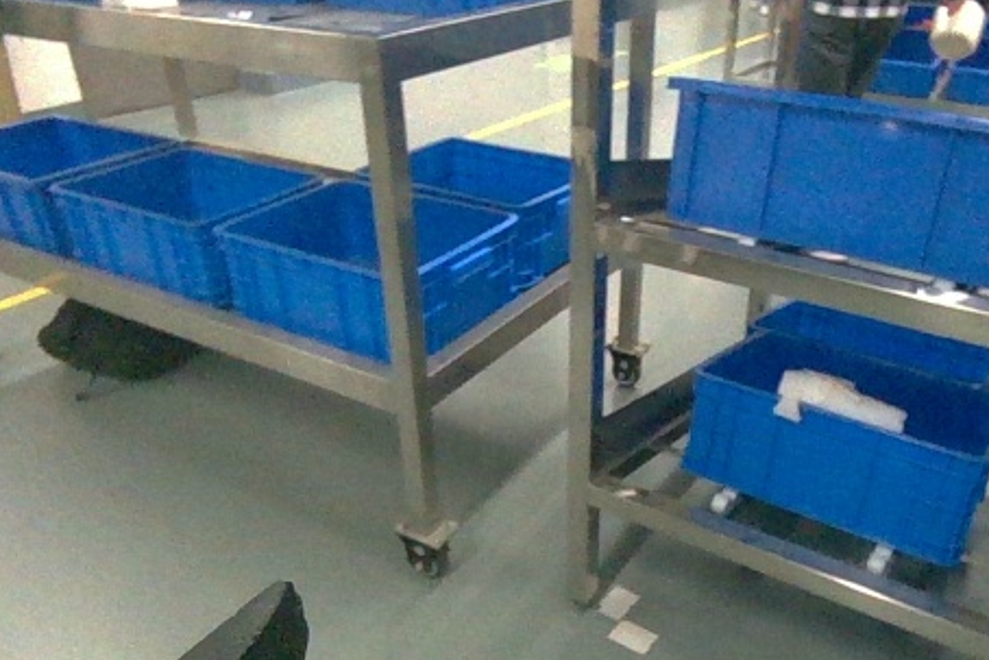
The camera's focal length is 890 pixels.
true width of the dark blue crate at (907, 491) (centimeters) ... 40.9
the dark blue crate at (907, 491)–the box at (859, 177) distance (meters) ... 0.438
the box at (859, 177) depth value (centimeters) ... 99.1
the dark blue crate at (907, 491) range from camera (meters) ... 1.183
